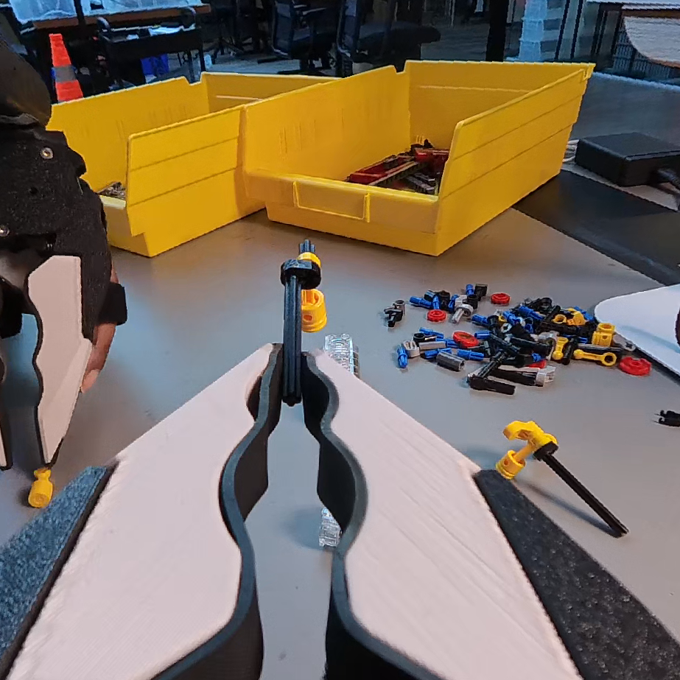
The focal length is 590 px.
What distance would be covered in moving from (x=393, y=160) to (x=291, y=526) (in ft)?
1.731

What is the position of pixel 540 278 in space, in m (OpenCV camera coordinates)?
(0.146, -0.040, 0.462)

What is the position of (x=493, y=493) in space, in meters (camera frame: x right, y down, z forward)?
(0.023, 0.025, 0.091)

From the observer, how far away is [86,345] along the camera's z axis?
286mm

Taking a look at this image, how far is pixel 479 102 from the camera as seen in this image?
28.03 inches

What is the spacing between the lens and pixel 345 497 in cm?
10.0

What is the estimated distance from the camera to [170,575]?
0.239ft

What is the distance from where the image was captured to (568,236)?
534 mm

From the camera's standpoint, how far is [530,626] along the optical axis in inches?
2.73

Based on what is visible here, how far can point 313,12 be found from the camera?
4.480 m

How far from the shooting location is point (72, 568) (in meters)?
0.073

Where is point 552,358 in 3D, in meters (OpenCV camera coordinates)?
(0.124, 0.015, 0.363)

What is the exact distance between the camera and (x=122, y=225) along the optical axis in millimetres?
512
